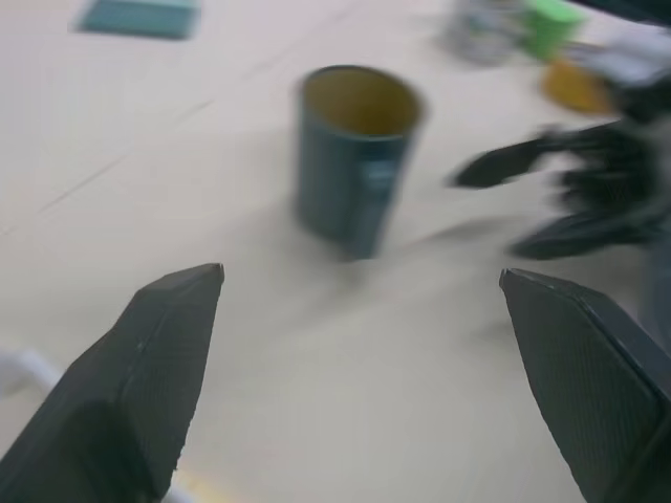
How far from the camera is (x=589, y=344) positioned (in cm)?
6.9

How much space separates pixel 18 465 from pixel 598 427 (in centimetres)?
8.4

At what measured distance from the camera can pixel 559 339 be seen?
3.05 inches

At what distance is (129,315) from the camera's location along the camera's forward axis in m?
0.069

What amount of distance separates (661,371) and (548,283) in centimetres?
2.7

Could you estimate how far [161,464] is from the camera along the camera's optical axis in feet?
0.220

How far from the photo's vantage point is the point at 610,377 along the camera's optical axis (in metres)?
0.064

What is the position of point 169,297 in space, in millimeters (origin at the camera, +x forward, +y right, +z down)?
(73, -30, 8)

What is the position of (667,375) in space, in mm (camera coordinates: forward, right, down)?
(59, 48, 18)

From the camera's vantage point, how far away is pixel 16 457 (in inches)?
2.06

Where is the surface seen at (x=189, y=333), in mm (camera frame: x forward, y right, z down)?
(78, -28, 15)

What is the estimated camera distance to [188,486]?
0.703 feet

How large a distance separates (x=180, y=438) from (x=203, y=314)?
0.024 m

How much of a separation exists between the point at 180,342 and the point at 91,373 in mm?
17

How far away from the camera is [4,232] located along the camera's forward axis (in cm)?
29.5

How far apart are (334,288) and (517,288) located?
0.643 ft

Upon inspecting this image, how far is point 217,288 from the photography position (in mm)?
97

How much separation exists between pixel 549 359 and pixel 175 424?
0.071m
